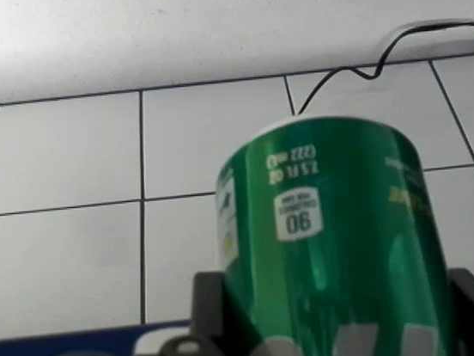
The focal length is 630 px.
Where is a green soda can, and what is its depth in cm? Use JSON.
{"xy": [331, 255], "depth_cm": 13.2}
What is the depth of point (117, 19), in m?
0.787
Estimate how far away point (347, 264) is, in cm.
13.1
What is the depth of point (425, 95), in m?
0.825
